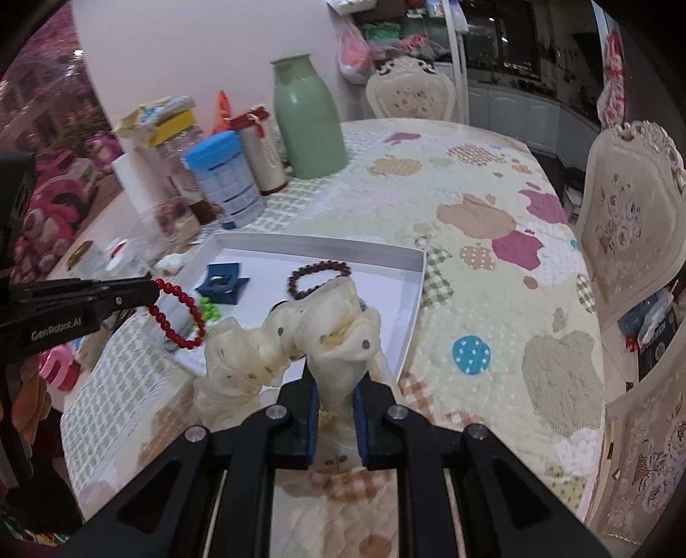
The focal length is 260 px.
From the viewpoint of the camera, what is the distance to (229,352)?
0.373 ft

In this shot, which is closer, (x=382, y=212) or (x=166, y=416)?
(x=166, y=416)

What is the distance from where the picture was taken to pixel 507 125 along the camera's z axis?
2020 millimetres

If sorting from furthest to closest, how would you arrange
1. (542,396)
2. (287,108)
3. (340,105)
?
1. (340,105)
2. (287,108)
3. (542,396)

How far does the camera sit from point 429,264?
0.304 meters

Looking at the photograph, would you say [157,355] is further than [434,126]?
No

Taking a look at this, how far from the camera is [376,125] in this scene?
0.726 metres

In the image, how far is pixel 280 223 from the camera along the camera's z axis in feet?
1.438

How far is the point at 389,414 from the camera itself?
7.7 centimetres

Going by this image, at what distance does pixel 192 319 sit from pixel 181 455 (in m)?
0.296

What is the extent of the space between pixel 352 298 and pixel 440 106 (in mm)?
1483

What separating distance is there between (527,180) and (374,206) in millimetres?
344

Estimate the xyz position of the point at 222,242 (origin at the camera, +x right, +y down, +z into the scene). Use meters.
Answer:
(-0.187, -0.088, 0.419)

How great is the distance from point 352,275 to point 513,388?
221 mm

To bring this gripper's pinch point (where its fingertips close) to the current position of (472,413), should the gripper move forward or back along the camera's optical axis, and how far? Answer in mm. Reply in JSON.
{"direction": "forward", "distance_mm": 57}

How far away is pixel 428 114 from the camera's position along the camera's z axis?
110.6 centimetres

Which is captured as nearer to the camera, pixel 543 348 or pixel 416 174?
pixel 543 348

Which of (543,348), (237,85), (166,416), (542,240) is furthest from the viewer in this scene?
(237,85)

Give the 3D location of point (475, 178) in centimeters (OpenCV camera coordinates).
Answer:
(27.7, -22.0, 41.4)

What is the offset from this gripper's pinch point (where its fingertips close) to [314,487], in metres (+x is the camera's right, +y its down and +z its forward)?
(-0.014, 0.126, 0.047)

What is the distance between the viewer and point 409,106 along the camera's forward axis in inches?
43.39

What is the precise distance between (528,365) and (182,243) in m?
0.585

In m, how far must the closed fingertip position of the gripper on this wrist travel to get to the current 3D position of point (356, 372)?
0.027

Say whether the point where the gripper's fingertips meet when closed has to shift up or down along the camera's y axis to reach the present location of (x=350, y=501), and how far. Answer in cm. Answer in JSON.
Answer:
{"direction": "down", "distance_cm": 13.2}

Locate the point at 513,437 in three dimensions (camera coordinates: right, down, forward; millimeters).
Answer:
(158, 124, 160)

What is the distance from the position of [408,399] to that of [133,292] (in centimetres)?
23.5

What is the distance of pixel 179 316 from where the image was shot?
11.87 inches
